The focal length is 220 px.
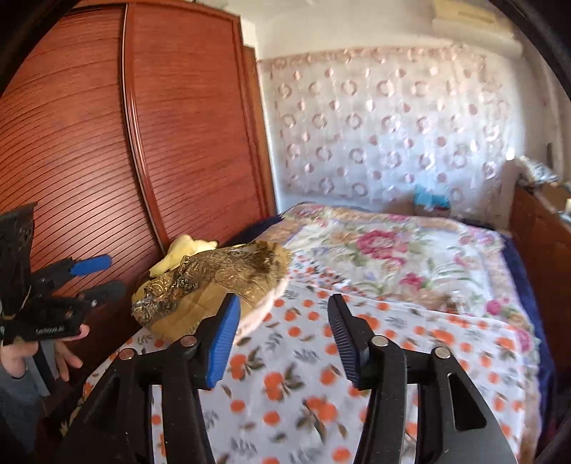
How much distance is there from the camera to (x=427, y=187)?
1.591 meters

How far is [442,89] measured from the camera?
1.093m

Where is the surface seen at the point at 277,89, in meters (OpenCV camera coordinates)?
(-0.056, -1.503, 1.797)

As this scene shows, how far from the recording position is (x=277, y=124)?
1993mm

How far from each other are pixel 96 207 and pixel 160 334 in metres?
0.561

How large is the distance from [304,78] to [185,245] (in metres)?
1.866

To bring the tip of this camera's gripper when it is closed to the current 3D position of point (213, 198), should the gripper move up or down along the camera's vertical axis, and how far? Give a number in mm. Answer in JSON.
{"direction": "up", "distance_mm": 246}

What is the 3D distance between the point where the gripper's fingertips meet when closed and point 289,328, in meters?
0.206

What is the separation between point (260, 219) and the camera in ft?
4.429

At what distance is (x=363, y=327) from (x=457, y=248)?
109.3cm

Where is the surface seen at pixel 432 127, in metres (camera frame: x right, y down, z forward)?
(1.229, -0.948, 1.322)

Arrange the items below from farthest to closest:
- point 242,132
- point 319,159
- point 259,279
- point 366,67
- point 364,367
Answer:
point 319,159, point 366,67, point 242,132, point 259,279, point 364,367

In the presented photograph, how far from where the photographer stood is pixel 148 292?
1.211ft

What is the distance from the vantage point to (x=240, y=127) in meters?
1.074

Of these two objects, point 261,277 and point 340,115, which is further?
point 340,115

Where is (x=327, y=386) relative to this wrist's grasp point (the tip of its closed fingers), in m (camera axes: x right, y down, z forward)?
(0.051, 0.134, 0.088)

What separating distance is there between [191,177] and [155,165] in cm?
19.1

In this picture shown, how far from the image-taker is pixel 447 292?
61.8 cm

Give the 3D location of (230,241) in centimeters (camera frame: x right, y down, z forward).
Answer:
(-27.0, -0.7, 111.8)

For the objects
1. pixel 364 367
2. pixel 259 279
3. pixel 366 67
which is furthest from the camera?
pixel 366 67

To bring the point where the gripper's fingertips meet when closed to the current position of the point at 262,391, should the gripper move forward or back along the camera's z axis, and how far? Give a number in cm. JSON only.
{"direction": "forward", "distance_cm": 9.4}

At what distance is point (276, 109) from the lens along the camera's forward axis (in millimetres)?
1907

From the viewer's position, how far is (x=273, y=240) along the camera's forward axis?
3.323 ft

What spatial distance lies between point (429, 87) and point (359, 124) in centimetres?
75.5

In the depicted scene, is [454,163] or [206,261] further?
[454,163]

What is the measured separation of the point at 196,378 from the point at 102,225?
2.610 ft

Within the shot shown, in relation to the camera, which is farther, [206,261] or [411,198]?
[411,198]
